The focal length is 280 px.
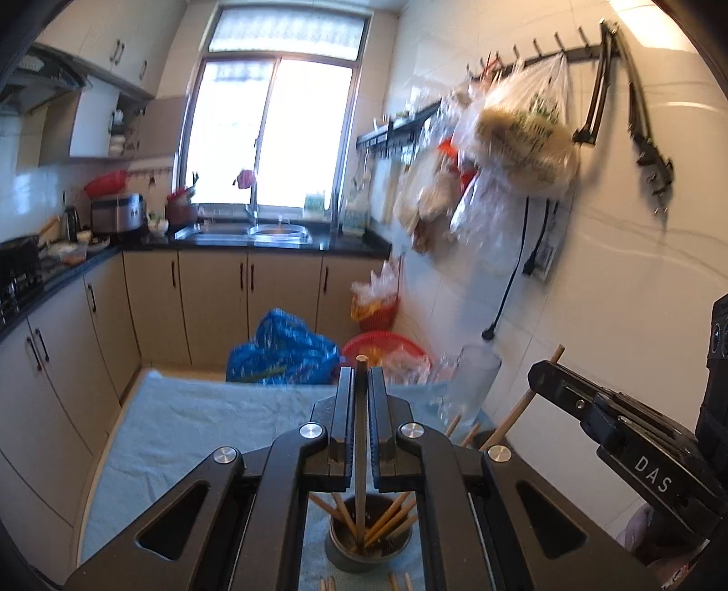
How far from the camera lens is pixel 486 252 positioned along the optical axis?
0.62 m

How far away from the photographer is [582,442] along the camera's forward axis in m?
0.38

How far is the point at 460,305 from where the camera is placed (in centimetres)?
84.6

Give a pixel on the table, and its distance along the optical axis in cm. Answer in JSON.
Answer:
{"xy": [191, 428], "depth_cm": 36.8}

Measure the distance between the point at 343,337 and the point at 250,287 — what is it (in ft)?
1.90

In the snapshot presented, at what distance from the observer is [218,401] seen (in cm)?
44.1

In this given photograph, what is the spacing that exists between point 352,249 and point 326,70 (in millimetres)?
1379

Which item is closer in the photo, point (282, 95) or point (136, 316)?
point (136, 316)

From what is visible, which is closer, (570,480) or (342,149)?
(570,480)

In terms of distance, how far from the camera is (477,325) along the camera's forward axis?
761 mm

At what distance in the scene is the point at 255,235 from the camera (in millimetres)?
1408

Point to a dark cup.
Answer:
[369, 553]

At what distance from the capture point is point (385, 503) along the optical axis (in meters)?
0.24

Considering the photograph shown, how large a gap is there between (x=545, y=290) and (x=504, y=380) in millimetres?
257

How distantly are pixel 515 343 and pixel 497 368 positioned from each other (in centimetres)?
23.0

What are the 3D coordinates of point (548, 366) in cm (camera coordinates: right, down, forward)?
(10.4, 3.5, 12.8)

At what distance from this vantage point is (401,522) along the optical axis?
22.3 centimetres

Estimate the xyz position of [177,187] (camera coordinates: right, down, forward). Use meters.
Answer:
(-1.257, -0.788, 1.484)

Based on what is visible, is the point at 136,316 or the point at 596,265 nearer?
the point at 596,265
